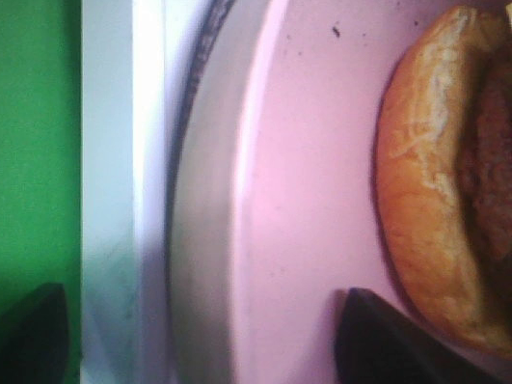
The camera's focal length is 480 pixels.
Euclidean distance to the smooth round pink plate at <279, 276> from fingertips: 0.02 meters.
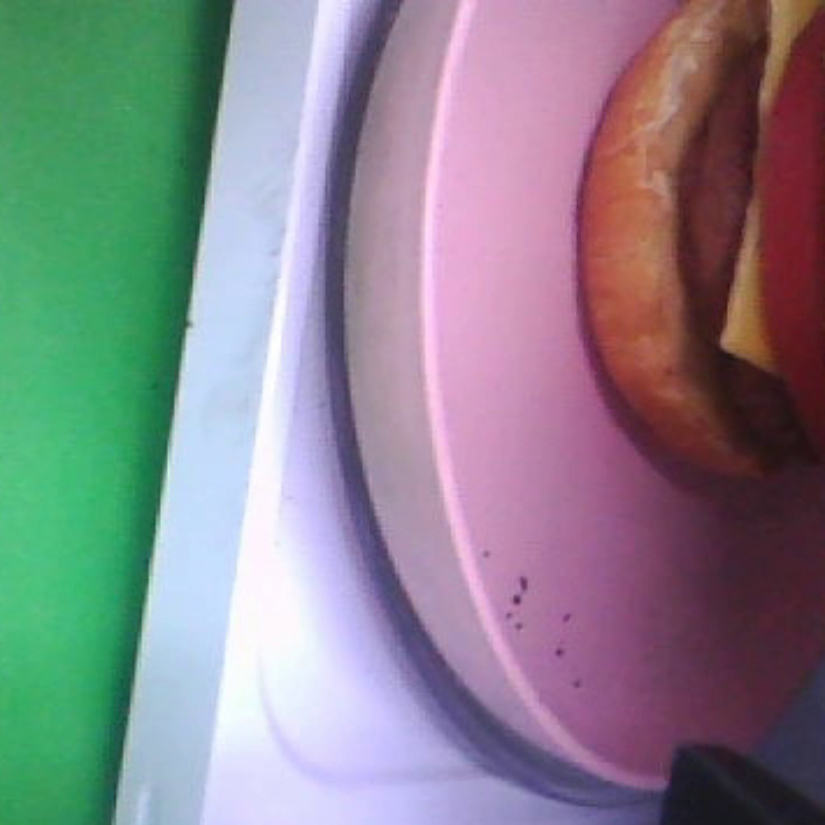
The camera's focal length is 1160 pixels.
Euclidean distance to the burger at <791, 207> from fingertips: 0.18 meters.
